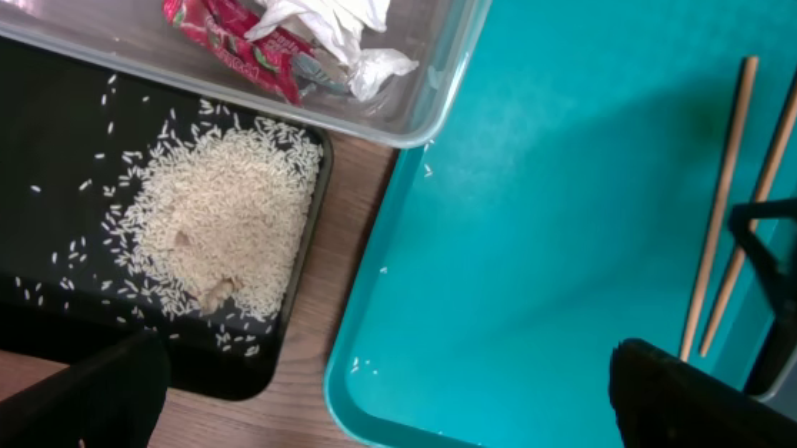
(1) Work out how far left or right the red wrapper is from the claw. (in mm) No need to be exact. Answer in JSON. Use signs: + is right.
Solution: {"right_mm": -103}
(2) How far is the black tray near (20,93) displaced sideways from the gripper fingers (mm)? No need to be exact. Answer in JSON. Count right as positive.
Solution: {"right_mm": -239}
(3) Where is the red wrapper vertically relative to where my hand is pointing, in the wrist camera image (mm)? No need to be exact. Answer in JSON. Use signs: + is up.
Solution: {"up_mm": 50}
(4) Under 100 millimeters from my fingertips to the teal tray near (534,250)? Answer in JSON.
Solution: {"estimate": false}
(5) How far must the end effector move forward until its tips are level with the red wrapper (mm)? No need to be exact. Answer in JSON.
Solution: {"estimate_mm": 199}
